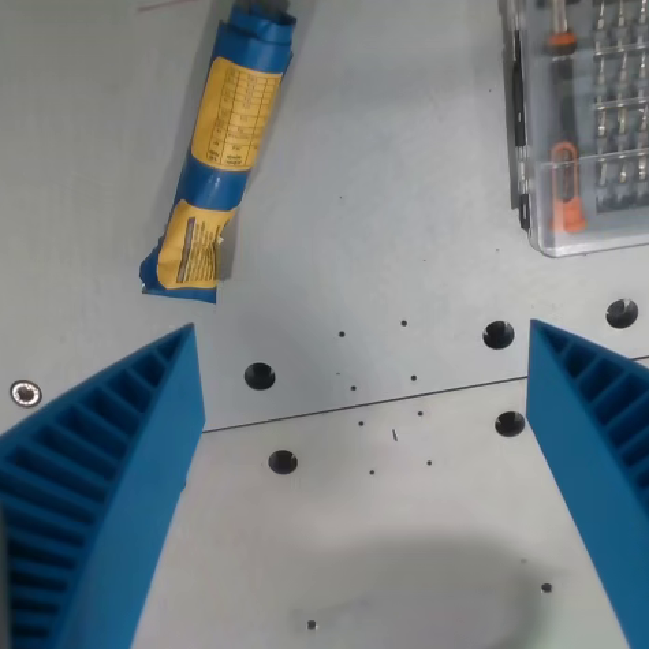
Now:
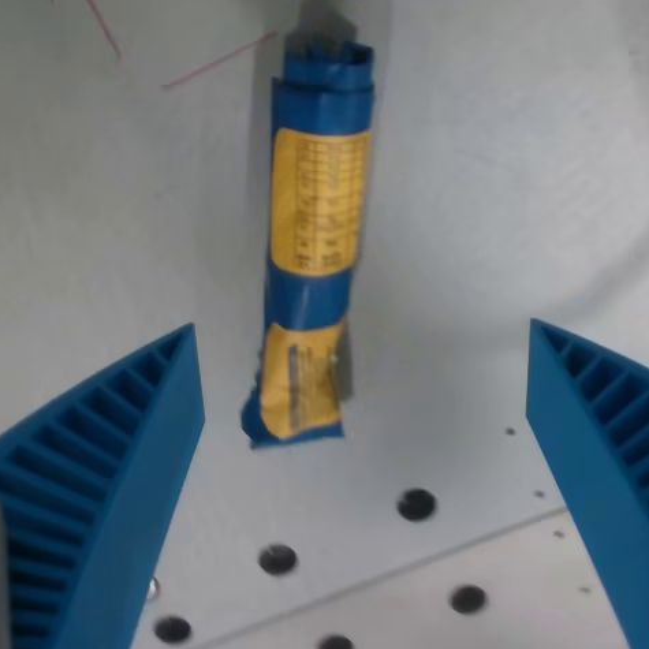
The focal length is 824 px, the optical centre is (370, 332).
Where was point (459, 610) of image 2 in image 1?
[276, 470]
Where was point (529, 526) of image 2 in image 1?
[341, 412]
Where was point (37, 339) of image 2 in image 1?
out of view
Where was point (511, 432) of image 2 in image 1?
[342, 335]
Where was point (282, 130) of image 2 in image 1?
[218, 58]
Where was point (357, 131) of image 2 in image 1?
[271, 71]
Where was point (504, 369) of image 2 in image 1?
[347, 284]
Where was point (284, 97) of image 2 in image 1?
[225, 35]
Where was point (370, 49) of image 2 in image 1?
[295, 19]
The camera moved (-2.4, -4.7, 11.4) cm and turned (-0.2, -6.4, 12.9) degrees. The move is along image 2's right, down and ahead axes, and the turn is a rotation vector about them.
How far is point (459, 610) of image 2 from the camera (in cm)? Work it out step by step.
In image 1: (276, 470)
Lens distortion: small
With the camera's turn undone = (276, 470) rotated by (0.2, 6.4, -12.9) degrees = (400, 474)
Disparity in y = 474 − 610 = -136 px
Pixels from centre = 474 − 332 = 142 px
Depth = (focal length × move down − pixels from centre × move ahead) / disparity = (824 × (-4.7) − 142 × 11.4) / (-136) = (-3872.8 − 1618.8) / (-136) = -5491.6 / (-136) = 40.4 cm
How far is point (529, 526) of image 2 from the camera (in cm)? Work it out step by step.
In image 1: (341, 412)
Lens distortion: small
With the camera's turn undone = (341, 412) rotated by (0.2, 6.4, -12.9) degrees = (451, 404)
Disparity in y = 404 − 526 = -122 px
Pixels from centre = 404 − 332 = 72 px
Depth = (focal length × move down − pixels from centre × move ahead) / disparity = (824 × (-4.7) − 72 × 11.4) / (-122) = (-3872.8 − 820.8) / (-122) = -4693.6 / (-122) = 38.5 cm
